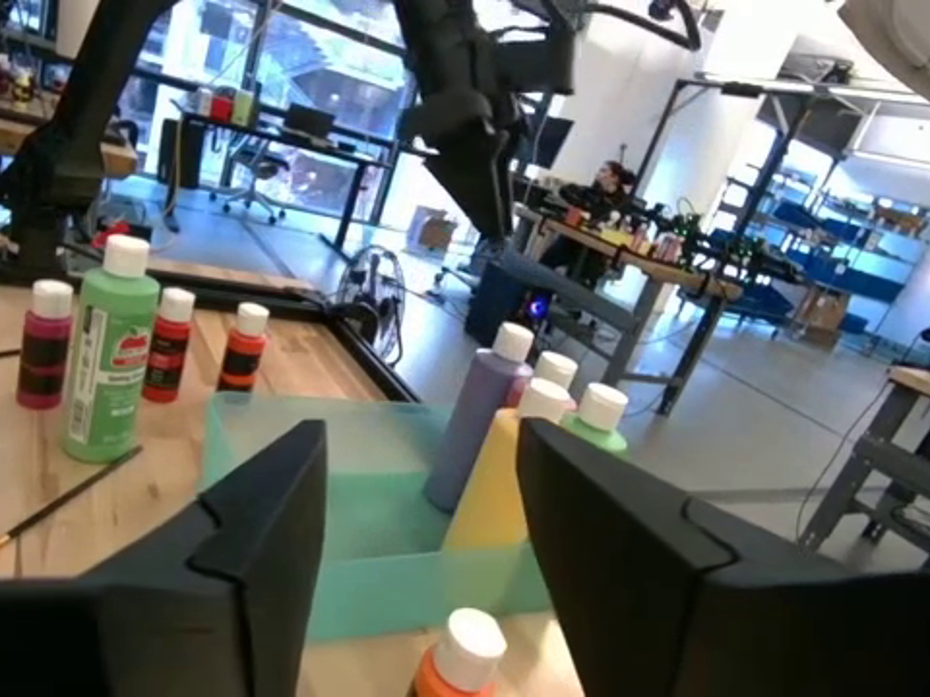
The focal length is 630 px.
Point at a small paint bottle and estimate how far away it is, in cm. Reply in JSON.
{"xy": [171, 337], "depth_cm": 53.6}
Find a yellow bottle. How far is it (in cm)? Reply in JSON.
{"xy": [489, 519], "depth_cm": 41.0}
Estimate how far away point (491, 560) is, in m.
0.387
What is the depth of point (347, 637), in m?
0.372
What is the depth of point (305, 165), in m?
4.900
